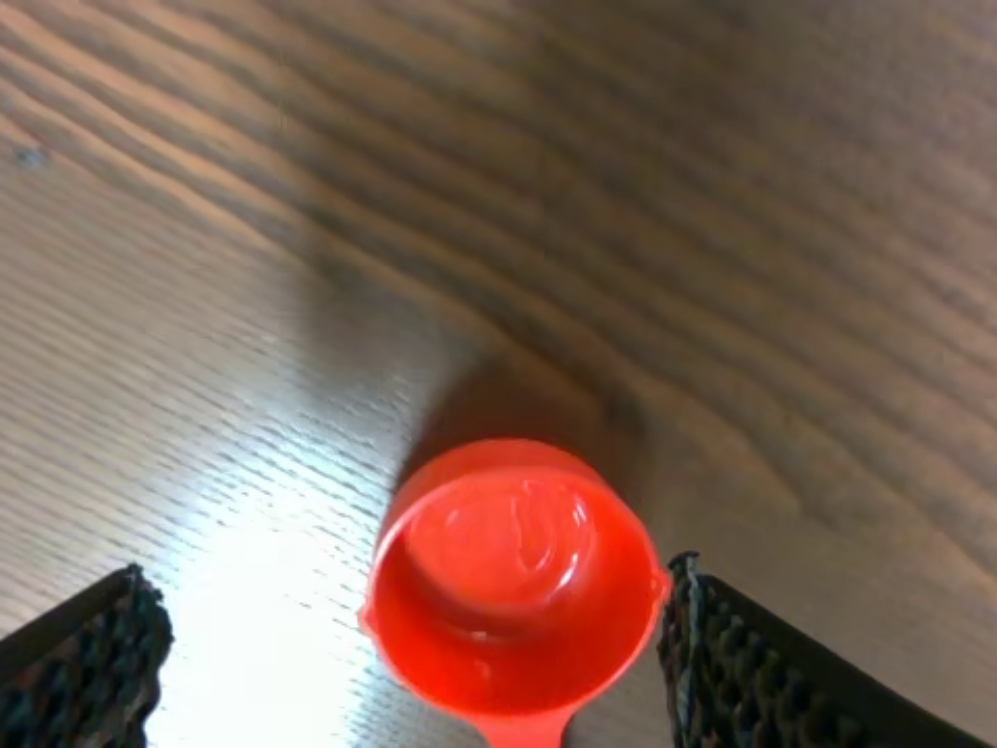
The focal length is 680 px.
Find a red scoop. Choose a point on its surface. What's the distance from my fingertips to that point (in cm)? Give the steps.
Where the fingertips would meet: at (409, 614), depth ≈ 9.5 cm
Red scoop: at (520, 582), depth ≈ 17.6 cm
Ahead = object depth − fingertip depth = 17.6 − 9.5 = 8.1 cm
Right of the fingertips ≈ 2.8 cm
Down from the fingertips ≈ 2.0 cm
Distance = √(ahead² + right² + down²) = √(8.1² + 2.8² + 2.0²) = 8.8 cm
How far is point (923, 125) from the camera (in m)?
0.164
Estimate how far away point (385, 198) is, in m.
0.167
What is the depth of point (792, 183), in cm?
16.6
